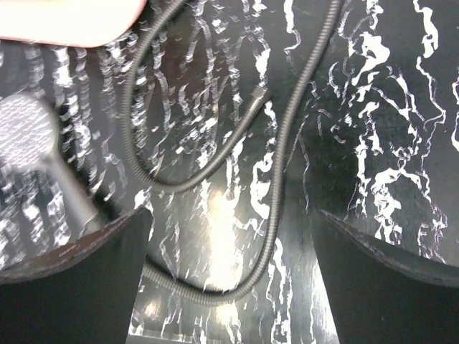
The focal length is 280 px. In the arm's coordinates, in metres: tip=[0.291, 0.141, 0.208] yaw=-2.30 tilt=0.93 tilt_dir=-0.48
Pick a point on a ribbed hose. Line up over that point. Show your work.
Ribbed hose: pixel (209, 297)
Going straight down, the gripper lands at: (284, 194)
Offset right in the picture: about -0.097 m
Offset up in the picture: about -0.134 m
Picture right, in the arm's axes = (cos(yaw), sin(yaw)) = (cos(-2.30), sin(-2.30)) = (-0.666, -0.746)
Picture up, in the arm's axes = (-sin(yaw), cos(yaw)) = (0.746, -0.666)
Move = offset right * picture right + offset up * picture up = -0.097 * (-0.666, -0.746) + (-0.134) * (0.746, -0.666) = (-0.035, 0.162) m
Goal = tip + move = (0.291, 0.141) + (-0.035, 0.162) = (0.256, 0.303) m
Distance to move = sqrt((-0.035)^2 + 0.162^2) = 0.166 m
Already lined up (within 0.02 m)? 0.166 >= 0.02, so no
